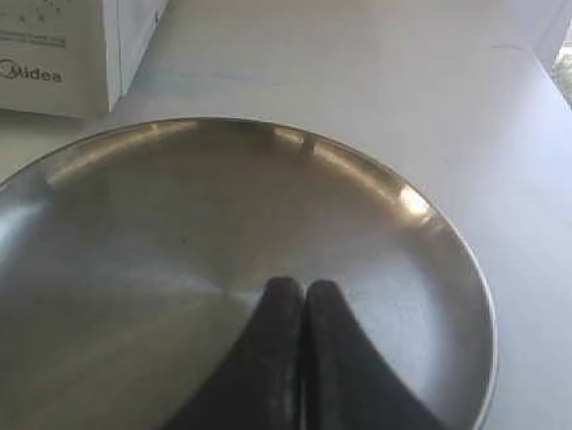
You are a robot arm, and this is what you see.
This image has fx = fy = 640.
Do you have the tray in sight? (Y/N)
Answer: Y.
